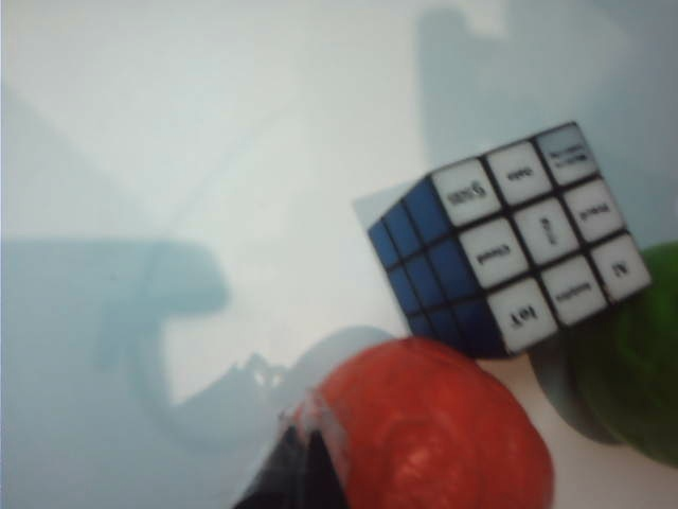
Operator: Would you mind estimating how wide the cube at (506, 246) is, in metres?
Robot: The cube at (506, 246): about 0.05 metres.
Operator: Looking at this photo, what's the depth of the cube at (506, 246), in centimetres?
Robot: 13 centimetres, roughly.
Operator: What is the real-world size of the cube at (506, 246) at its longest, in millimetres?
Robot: My estimate is 77 millimetres.
